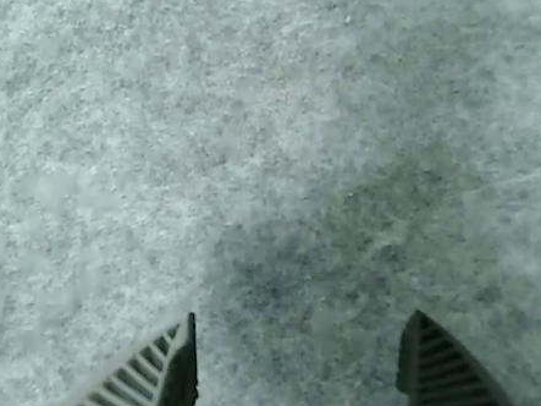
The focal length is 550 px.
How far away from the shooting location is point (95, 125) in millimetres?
144

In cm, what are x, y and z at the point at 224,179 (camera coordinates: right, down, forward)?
(-1.2, -0.6, 14.2)

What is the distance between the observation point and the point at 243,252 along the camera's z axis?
142 mm

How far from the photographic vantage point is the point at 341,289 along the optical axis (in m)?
0.14

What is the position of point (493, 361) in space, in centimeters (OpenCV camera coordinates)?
(5.5, 3.9, 13.8)

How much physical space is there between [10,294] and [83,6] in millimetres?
77

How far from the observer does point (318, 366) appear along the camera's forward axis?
140 mm

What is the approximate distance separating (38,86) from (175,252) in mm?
56

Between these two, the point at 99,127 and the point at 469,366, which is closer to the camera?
the point at 469,366

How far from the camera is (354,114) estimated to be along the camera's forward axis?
141 millimetres

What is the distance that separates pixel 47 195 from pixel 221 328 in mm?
58

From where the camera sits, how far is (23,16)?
14.6 cm

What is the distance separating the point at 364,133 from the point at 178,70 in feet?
0.16

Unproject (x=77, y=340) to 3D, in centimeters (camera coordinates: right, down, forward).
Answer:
(-5.1, 3.6, 14.3)

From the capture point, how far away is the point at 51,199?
0.14 m

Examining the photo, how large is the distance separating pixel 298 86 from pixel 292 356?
6.8 centimetres

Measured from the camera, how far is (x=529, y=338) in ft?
0.45

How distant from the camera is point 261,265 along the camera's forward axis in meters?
0.14

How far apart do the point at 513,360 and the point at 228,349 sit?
7.0cm
